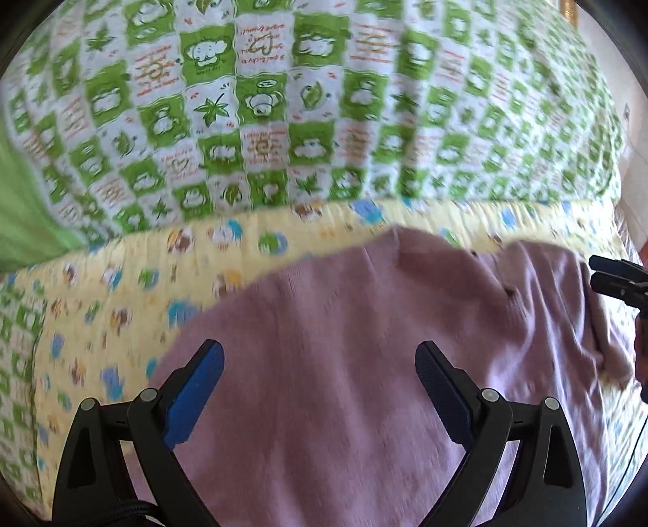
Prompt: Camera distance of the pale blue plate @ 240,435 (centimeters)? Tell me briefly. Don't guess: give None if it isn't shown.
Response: None

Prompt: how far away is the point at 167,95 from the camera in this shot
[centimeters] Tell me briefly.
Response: The point at 167,95 is at a depth of 12.5 cm.

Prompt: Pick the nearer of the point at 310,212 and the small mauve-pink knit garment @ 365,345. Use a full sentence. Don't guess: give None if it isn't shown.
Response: Comparing the point at 310,212 and the small mauve-pink knit garment @ 365,345, the smaller distance from the camera belongs to the small mauve-pink knit garment @ 365,345.

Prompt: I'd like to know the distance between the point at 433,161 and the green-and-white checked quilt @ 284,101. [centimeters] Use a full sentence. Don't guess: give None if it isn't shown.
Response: Measured point to point, the point at 433,161 and the green-and-white checked quilt @ 284,101 are 16.4 cm apart.

